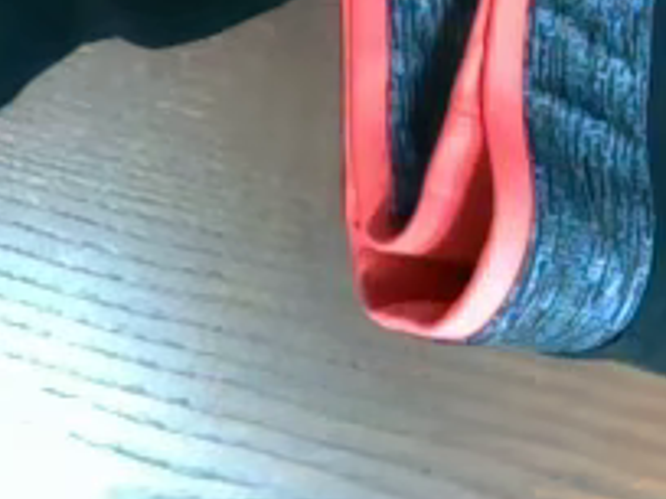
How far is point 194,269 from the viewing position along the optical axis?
278mm

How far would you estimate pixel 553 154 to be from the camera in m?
0.230

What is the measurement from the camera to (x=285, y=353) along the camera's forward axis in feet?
0.941

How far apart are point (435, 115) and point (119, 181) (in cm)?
8.2

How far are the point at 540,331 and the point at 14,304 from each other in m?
0.131

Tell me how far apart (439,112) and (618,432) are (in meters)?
0.113

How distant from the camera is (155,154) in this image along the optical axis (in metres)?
0.270

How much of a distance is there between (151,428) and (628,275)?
0.129m

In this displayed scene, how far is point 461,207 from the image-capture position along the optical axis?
246mm

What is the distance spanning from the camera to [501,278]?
22.6 centimetres

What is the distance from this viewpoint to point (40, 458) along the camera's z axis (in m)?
0.281

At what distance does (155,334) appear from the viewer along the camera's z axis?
28.0 cm

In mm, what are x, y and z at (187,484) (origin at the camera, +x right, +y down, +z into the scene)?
(-38, 61, 289)

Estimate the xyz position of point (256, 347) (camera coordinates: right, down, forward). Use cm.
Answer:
(-2.0, 2.5, 28.5)

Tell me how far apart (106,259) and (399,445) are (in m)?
0.094

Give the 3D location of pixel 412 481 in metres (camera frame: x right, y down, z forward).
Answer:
(0.022, 0.063, 0.300)

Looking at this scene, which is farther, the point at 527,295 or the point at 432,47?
the point at 432,47

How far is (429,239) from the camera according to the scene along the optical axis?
253mm
